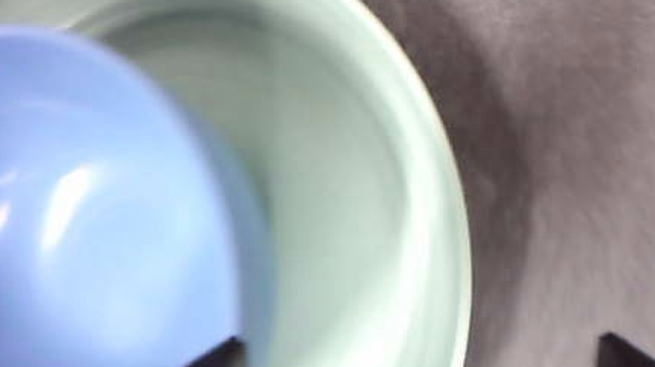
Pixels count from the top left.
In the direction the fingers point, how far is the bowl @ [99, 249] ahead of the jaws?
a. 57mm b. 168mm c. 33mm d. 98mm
d
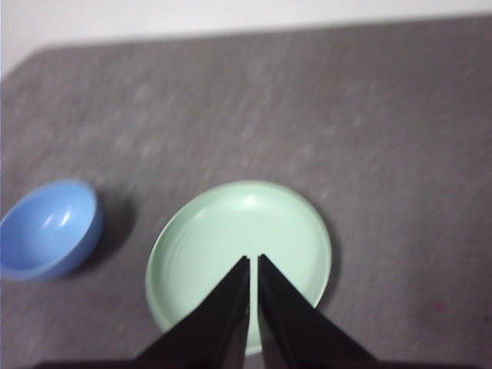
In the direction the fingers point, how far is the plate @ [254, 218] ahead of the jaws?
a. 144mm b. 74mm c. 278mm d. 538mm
c
